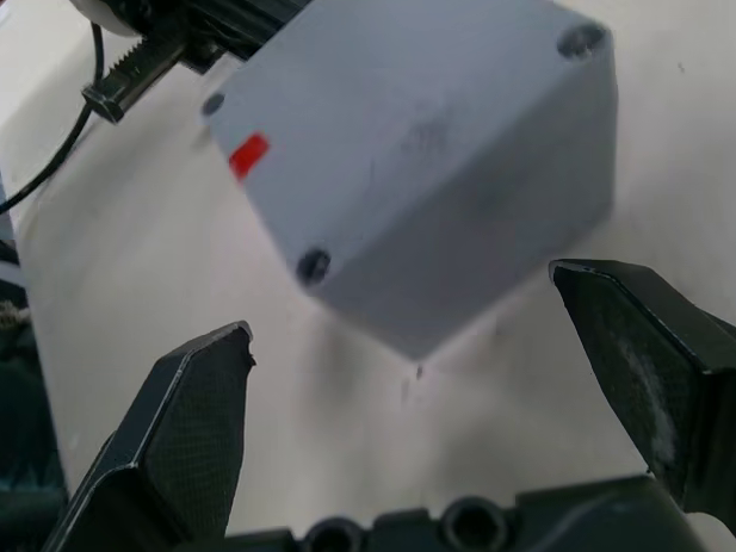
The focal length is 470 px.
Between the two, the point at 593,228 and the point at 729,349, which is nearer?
the point at 729,349

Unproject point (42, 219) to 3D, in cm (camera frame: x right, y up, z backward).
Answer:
(-17.8, 3.1, -24.9)

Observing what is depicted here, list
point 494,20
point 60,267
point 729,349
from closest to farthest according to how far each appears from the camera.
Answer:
point 729,349 < point 494,20 < point 60,267

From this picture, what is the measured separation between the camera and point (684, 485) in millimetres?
67

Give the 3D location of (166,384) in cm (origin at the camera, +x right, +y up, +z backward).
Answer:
(-3.2, -1.7, -7.2)

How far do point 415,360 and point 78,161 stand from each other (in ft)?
0.782

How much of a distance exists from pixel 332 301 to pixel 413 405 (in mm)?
48

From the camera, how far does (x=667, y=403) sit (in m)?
0.067

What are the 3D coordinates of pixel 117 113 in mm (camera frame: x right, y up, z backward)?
(-90, 58, -163)

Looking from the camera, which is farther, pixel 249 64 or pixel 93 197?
pixel 93 197

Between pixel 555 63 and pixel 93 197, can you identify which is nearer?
pixel 555 63

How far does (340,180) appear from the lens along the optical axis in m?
0.090

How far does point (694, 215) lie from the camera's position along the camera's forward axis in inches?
4.43

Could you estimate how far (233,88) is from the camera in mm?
120

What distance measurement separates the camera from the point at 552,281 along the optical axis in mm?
109

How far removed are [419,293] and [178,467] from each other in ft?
0.188

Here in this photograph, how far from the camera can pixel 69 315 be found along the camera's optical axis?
0.206 meters

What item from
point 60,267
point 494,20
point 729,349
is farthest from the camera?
point 60,267

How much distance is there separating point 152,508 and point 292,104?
0.085 metres

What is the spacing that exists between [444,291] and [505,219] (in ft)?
0.067

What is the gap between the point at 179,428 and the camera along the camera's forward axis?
7.0 cm

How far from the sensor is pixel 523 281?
0.399 ft

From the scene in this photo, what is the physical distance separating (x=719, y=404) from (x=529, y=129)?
51 millimetres
